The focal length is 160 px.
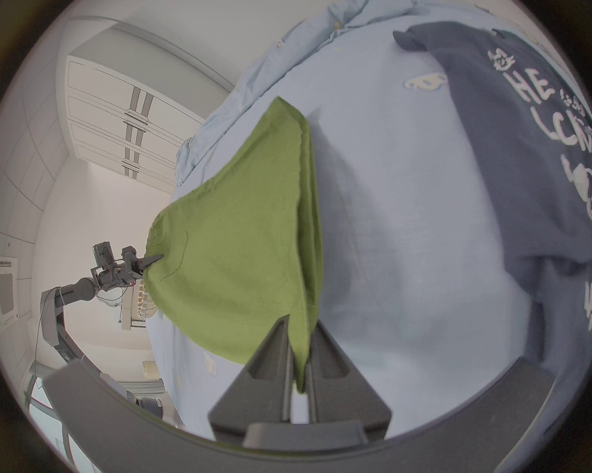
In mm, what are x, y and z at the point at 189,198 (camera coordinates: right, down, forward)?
(-227, -82, 298)

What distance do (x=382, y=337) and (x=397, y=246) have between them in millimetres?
55

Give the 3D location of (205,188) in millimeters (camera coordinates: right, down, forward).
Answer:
(-170, -92, 273)

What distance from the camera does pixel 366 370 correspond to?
0.07 metres

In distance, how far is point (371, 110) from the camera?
4.75 inches

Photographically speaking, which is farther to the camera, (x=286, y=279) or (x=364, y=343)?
(x=286, y=279)

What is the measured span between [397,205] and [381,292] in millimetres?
55

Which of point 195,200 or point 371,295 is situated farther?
point 195,200

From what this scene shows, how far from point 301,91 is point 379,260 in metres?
0.30

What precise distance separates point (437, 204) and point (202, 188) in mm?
343

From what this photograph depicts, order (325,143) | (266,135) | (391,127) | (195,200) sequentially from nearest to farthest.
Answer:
(391,127), (325,143), (266,135), (195,200)

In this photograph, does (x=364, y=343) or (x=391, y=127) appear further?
(x=391, y=127)

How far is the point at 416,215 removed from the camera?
0.270ft

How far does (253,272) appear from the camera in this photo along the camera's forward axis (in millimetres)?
145

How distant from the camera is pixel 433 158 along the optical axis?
0.262 ft

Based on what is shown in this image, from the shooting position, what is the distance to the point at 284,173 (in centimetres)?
14.7

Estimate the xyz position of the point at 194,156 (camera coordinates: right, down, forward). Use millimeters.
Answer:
(-459, -367, 606)

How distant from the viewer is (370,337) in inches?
3.14

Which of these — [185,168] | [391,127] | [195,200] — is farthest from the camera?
[185,168]

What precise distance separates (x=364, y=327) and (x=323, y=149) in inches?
6.06

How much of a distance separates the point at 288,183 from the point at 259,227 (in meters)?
0.05

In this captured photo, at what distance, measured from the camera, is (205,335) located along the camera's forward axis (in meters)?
0.16

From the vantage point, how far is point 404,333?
6.9 centimetres
